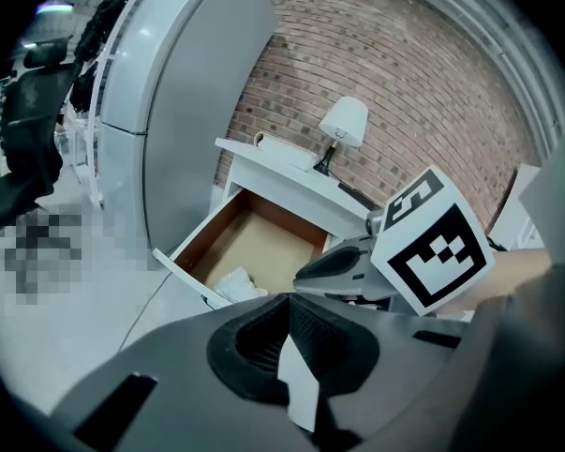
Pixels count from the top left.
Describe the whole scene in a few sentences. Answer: A white cabinet with its drawer pulled open stands against a brick wall, with a white-shaded lamp on top and a tall grey appliance or cabinet beside it. A second hand-held device carrying a block with black-and-white square markers reaches in from the right, and a forearm is visible behind it. A black office chair stands on the pale floor at the left, and part of the floor there looks pixelated.
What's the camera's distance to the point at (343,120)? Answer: 47.2 centimetres
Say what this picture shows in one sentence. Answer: A gripper-mounted camera looks toward an open, white-fronted drawer with a crumpled white item inside, in a room with a brick wall.
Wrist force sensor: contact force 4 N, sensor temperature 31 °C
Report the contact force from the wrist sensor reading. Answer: The contact force is 4 N.
